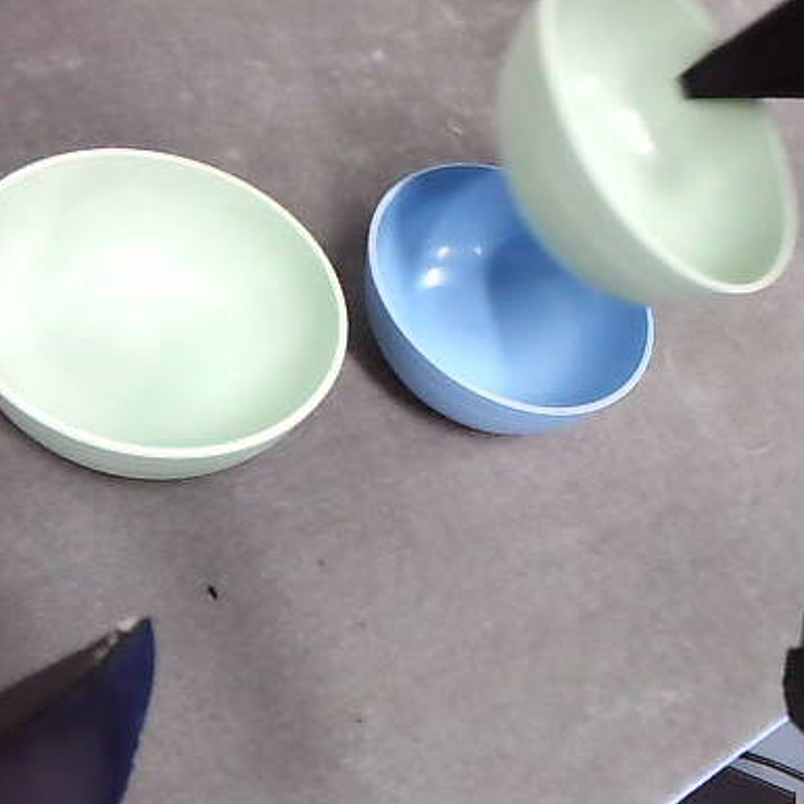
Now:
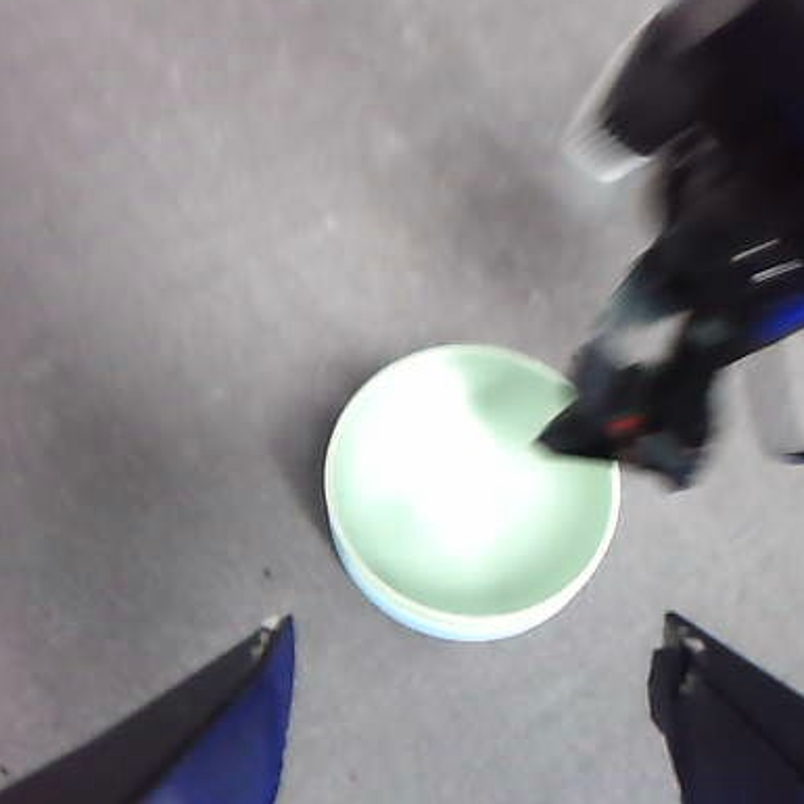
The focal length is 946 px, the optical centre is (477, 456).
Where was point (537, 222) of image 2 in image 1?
hidden
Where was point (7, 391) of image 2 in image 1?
out of view
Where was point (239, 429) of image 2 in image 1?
hidden
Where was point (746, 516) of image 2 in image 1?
[762, 432]
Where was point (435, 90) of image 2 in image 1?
out of view
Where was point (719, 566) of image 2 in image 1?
[734, 469]
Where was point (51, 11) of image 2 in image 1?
out of view
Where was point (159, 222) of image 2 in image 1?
out of view
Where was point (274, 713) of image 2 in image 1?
on the gripper
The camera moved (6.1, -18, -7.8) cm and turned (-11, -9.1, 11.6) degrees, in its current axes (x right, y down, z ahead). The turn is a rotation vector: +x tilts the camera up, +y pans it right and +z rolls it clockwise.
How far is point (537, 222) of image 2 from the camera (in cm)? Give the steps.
Same point in image 1: hidden, so can't triangulate
Depth by eye ≈ 60.7 cm
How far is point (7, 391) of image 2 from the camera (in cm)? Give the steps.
Same point in image 1: out of view, so can't triangulate
Depth by eye ≈ 51.2 cm
